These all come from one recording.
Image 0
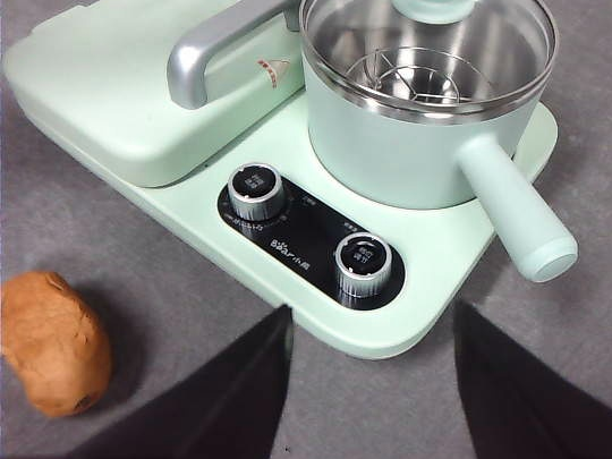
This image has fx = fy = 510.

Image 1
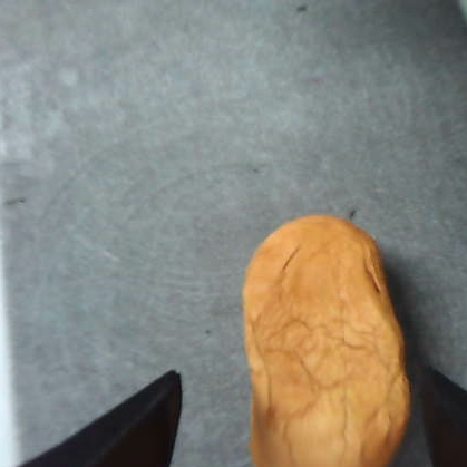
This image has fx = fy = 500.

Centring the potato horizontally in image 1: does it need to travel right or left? Left.
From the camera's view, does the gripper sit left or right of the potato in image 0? Right.
